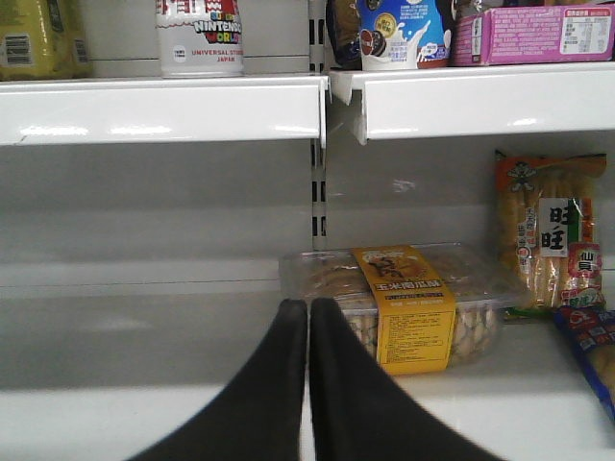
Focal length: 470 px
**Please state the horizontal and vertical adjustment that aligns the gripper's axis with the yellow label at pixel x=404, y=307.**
It's 8.9 cm right and 16.4 cm down in the gripper's frame.

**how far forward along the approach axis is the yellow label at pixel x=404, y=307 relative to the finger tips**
That'd be 27.1 cm.

